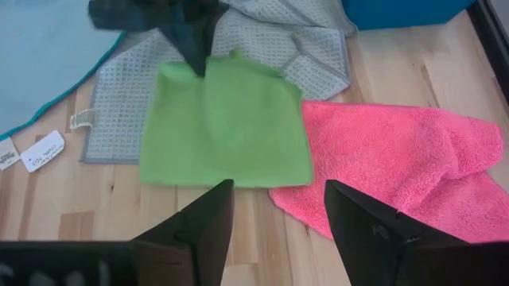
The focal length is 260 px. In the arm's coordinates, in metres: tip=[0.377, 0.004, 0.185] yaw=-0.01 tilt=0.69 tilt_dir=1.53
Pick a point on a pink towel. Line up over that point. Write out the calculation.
Pink towel: pixel (412, 154)
Where the gripper would land: (260, 216)
Gap right in the image ≈ 0.184 m
Gap up in the image ≈ 0.072 m
Image right, in the arm's axes = (cos(yaw), sin(yaw)) = (cos(-0.01), sin(-0.01)) = (1.000, -0.010)
Image up, in the arm's axes = (-sin(yaw), cos(yaw)) = (0.010, 1.000)
Move = gap right × image right + gap up × image up = 0.184 × (1.000, -0.010) + 0.072 × (0.010, 1.000) = (0.185, 0.070) m
Goal = tip + move = (0.377, 0.004) + (0.185, 0.070) = (0.562, 0.074) m
Distance to move = √(0.185² + 0.070²) = 0.198 m
Lined up before moving (within 0.02 m)? 0.198 ≥ 0.02, so no
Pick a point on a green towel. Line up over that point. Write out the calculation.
Green towel: pixel (225, 132)
Where the gripper would land: (260, 216)
Gap right in the image ≈ -0.042 m
Gap up in the image ≈ 0.093 m
Image right, in the arm's axes = (cos(yaw), sin(yaw)) = (cos(-0.01), sin(-0.01)) = (1.000, -0.010)
Image up, in the arm's axes = (-sin(yaw), cos(yaw)) = (0.010, 1.000)
Move = gap right × image right + gap up × image up = -0.042 × (1.000, -0.010) + 0.093 × (0.010, 1.000) = (-0.041, 0.093) m
Goal = tip + move = (0.377, 0.004) + (-0.041, 0.093) = (0.336, 0.097) m
Distance to move = √((-0.041)² + 0.093²) = 0.102 m
Lined up before moving (within 0.02 m)? 0.102 ≥ 0.02, so no
